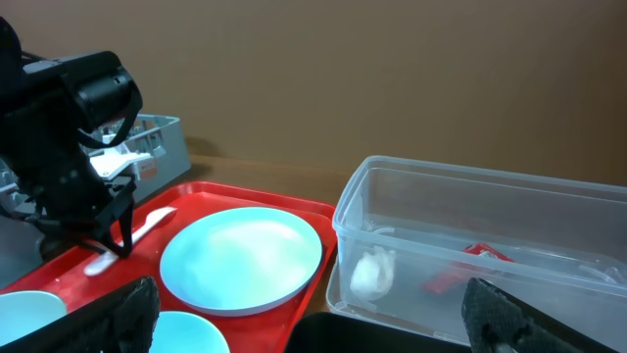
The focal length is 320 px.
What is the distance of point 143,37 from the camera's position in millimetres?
643

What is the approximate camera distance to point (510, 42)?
47.2cm

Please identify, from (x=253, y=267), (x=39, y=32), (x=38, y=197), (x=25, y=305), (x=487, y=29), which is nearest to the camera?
(x=25, y=305)

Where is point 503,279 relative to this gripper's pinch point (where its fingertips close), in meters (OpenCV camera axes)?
(0.141, 0.041, 0.135)

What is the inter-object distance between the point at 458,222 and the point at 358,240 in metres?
0.21

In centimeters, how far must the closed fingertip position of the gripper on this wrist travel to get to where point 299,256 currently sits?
29.7

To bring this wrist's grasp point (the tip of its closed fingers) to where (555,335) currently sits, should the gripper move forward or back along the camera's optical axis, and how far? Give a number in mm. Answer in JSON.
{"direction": "back", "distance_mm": 33}

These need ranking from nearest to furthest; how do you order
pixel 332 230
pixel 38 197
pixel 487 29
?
pixel 38 197
pixel 332 230
pixel 487 29

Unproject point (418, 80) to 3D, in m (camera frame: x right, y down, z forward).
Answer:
(0.181, -0.158, 0.530)

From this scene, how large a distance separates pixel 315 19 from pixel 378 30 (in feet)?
0.35

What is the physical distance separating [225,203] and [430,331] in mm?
346

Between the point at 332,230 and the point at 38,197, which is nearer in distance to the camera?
the point at 38,197

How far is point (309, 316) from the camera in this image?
10.13 inches

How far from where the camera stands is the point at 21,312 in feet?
0.89

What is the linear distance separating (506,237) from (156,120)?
2.028 feet

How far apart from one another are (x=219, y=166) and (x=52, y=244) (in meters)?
0.31

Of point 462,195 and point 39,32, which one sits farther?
point 39,32

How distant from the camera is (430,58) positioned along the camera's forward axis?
0.51 m

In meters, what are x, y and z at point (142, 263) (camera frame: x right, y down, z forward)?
(-0.202, 0.106, 0.379)

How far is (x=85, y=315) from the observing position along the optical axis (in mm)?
67

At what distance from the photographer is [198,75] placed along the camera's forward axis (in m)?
0.64

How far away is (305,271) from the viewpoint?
1.178 feet

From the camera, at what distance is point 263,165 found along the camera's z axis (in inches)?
25.78

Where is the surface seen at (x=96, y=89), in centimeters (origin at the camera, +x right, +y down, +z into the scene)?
(-19.9, -8.0, 29.3)

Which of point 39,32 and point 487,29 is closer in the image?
point 487,29

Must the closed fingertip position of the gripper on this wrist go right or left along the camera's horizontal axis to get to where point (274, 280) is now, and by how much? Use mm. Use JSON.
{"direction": "left", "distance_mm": 39}

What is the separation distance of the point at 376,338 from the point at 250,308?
0.12 meters
